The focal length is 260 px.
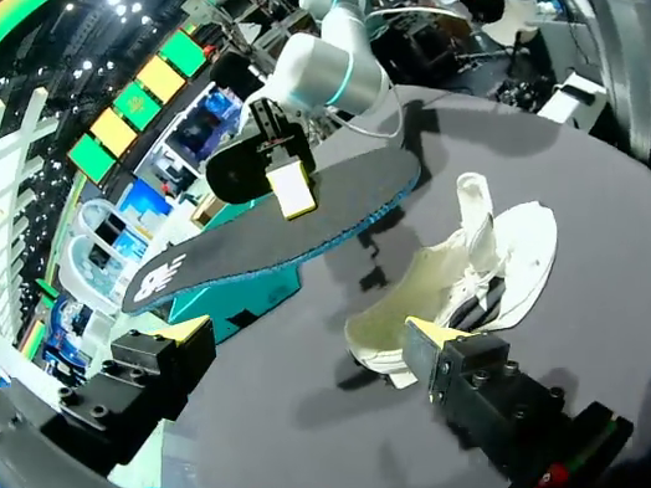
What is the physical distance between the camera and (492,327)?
242 millimetres

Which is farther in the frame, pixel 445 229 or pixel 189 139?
pixel 189 139

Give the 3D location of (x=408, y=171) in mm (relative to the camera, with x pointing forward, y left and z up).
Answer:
(158, -53, 45)

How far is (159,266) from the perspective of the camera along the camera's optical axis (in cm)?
19.0

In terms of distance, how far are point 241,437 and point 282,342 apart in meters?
0.212

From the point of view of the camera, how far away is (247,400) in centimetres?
42.1

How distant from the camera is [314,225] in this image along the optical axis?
0.154m

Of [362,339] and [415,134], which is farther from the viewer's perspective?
[415,134]

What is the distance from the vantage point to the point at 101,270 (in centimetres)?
394.1

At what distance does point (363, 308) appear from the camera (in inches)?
15.91

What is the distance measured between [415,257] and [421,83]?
267.1 cm

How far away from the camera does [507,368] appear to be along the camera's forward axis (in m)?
0.063

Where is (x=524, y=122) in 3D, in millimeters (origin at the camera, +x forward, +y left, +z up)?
(369, -400, 233)

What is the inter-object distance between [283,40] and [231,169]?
231.4 cm

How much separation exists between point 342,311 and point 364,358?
17.8 centimetres

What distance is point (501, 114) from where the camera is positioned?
425mm

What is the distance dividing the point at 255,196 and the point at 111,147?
6822mm

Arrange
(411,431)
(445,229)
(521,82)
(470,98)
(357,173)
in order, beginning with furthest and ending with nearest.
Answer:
(521,82)
(470,98)
(445,229)
(411,431)
(357,173)

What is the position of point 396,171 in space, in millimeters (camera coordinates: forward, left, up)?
(163, -47, 47)

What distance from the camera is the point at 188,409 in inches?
19.73

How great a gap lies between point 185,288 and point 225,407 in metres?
0.445

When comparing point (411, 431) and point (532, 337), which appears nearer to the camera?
point (532, 337)

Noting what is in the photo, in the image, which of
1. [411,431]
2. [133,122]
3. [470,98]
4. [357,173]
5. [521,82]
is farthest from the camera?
[133,122]
